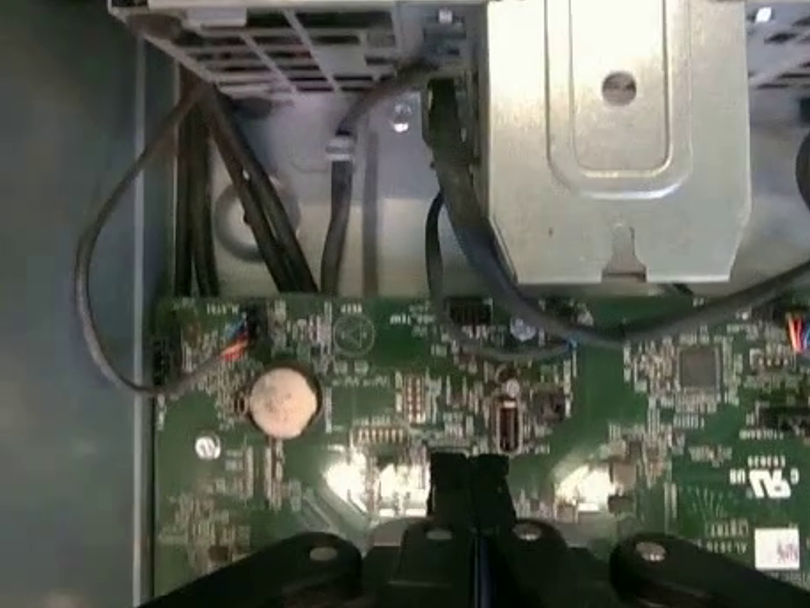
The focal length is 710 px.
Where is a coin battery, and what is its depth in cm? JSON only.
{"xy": [284, 397], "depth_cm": 20.3}
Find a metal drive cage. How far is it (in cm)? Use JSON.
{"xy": [610, 75], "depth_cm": 13.0}
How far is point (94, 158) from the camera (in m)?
0.179
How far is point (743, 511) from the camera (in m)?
0.206
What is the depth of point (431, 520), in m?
0.115
